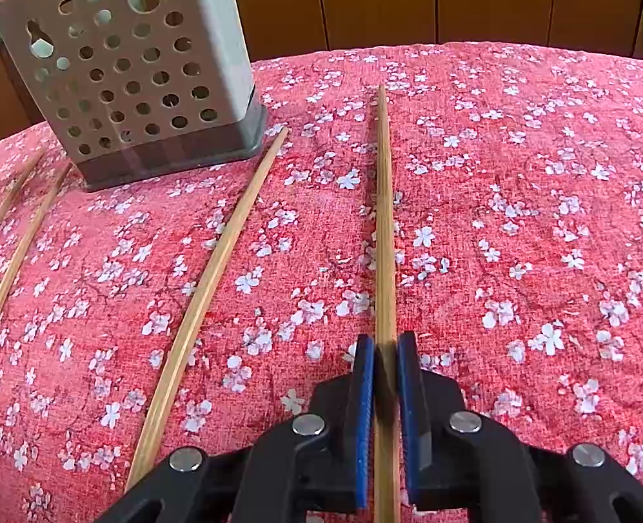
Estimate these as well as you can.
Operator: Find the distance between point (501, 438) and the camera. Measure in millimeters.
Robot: It's roughly 66 millimeters from the lens.
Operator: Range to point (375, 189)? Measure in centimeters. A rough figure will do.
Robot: Close to 18 centimeters.
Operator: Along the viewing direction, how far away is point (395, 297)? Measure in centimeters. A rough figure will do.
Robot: Its depth is about 14 centimeters.
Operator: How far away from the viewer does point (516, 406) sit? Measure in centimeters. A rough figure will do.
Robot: Point (516, 406) sits about 11 centimeters away.
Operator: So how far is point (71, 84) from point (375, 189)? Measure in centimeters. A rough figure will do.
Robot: 18 centimeters or so.
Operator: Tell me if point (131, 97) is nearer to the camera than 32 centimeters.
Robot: Yes.
